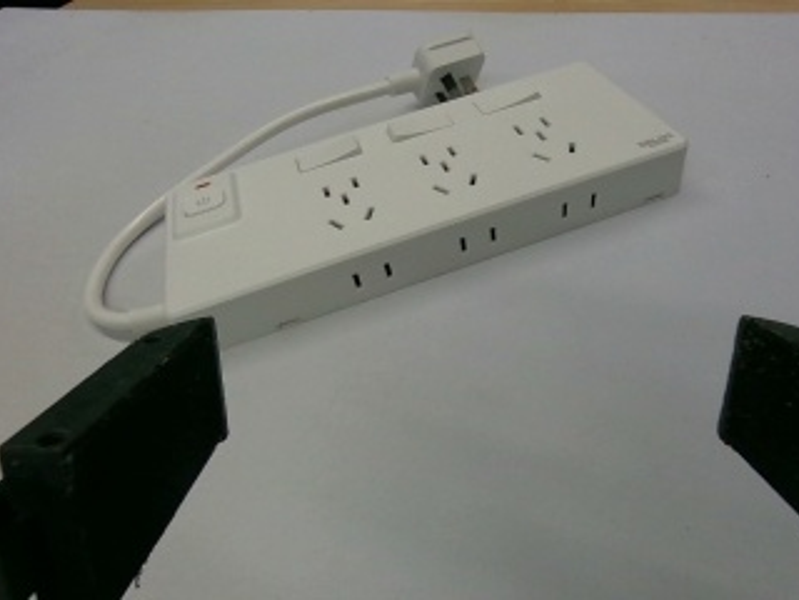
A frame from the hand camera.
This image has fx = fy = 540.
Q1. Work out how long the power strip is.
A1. In the real world, the longest dimension of the power strip is about 20.9 cm.

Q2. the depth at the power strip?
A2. The picture puts the power strip at a depth of 21.4 cm.

